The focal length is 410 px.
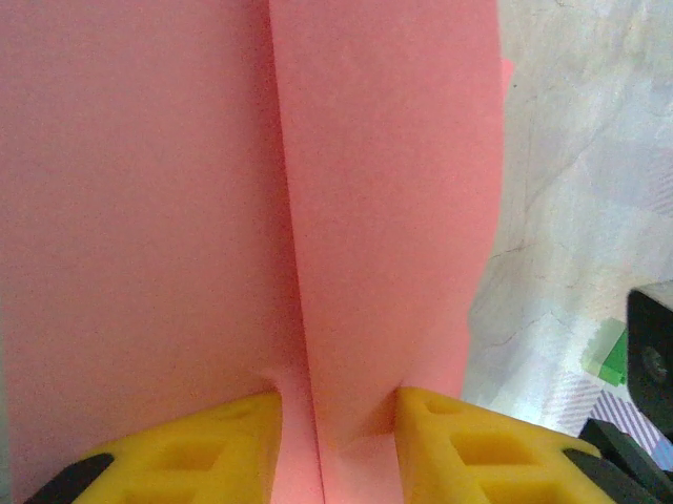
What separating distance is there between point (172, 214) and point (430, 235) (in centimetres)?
6.4

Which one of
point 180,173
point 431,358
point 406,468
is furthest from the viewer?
point 431,358

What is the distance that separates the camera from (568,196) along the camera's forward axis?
0.172 meters

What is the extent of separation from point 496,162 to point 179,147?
8.9cm

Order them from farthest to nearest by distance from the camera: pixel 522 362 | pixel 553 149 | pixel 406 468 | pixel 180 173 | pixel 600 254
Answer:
pixel 600 254 → pixel 522 362 → pixel 553 149 → pixel 406 468 → pixel 180 173

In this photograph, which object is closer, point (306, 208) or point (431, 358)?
point (306, 208)

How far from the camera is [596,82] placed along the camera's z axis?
147mm

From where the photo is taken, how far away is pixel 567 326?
0.263 meters

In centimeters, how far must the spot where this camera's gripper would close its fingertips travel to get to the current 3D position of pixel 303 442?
2.0

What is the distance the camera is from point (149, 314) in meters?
0.063

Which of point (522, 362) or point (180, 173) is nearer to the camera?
point (180, 173)

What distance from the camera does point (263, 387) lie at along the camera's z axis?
87mm

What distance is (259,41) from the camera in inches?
2.34

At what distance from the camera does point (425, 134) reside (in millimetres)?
91

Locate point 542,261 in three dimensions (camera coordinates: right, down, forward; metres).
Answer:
(0.093, 0.004, 0.180)

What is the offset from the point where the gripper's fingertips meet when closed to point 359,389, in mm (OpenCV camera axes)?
(6, -2, 9)

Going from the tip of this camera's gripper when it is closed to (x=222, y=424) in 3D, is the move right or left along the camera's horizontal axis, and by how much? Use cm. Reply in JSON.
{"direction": "left", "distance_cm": 2.0}

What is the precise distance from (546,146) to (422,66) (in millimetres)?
77

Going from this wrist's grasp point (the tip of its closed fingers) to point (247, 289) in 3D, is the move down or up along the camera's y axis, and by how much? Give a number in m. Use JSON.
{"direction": "up", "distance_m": 0.029}

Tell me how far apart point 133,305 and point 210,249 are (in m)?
0.014

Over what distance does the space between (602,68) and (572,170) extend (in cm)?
3.8

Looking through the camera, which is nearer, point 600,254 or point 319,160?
point 319,160

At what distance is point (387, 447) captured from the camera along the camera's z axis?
11.3 cm

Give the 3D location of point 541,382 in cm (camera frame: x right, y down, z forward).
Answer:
(13.9, 8.6, 27.1)

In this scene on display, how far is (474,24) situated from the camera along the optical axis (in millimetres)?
90

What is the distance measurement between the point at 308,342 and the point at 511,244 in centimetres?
9.6

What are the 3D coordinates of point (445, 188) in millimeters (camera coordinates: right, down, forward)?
(28, -16, 101)
